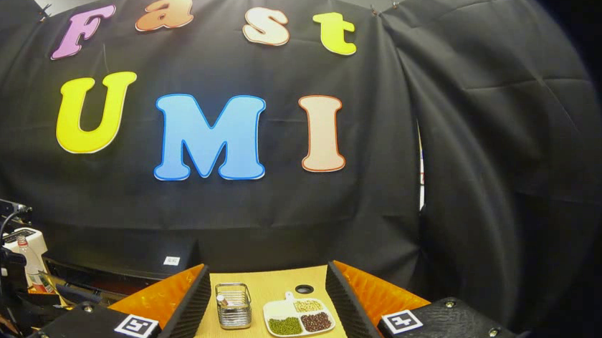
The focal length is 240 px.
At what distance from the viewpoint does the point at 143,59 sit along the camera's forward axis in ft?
1.849

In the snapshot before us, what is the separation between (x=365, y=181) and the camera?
0.792 metres

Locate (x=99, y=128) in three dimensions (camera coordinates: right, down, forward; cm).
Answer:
(-62.8, -15.3, 51.3)

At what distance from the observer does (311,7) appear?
2.548 feet

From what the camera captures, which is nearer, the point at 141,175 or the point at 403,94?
the point at 141,175

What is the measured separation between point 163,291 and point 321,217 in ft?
2.200

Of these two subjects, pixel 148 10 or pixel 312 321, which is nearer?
pixel 312 321

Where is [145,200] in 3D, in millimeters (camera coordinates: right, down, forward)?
(-461, 108, 574)

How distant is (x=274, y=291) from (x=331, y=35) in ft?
3.405

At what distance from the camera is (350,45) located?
31.68 inches

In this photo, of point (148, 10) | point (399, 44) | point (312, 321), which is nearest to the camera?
point (312, 321)

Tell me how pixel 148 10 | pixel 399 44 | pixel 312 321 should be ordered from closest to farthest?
pixel 312 321 < pixel 148 10 < pixel 399 44

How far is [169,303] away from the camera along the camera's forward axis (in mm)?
80

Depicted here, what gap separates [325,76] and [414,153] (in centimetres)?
45.1

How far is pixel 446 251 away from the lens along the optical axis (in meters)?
0.630

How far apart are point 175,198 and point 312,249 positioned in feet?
1.554

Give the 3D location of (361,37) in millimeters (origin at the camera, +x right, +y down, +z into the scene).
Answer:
(289, -640, 831)

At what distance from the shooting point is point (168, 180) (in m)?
0.600

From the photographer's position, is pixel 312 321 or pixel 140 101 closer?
pixel 312 321

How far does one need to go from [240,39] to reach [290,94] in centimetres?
29.7

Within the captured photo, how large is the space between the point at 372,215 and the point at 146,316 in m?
0.798

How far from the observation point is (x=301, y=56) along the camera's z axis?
0.740 m

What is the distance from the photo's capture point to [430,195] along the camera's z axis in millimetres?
719
